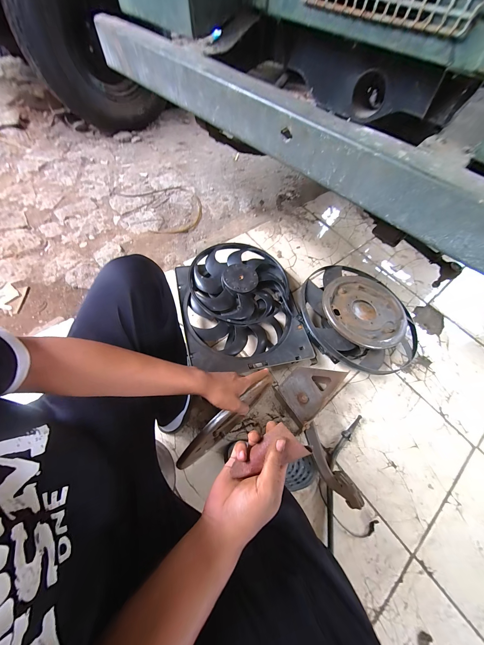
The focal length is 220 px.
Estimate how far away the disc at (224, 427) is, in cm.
54.6
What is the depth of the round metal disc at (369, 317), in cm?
81.6
